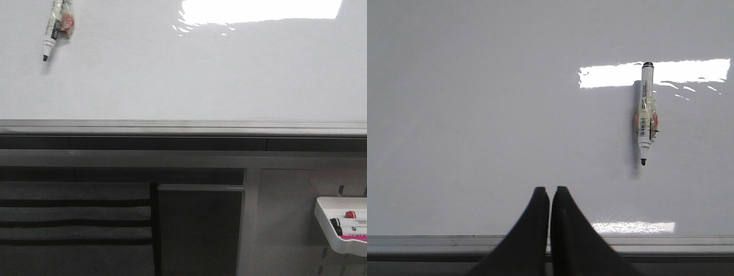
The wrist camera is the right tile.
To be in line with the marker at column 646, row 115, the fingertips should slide 12.0 cm right.
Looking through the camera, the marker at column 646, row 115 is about 34.6 cm away.
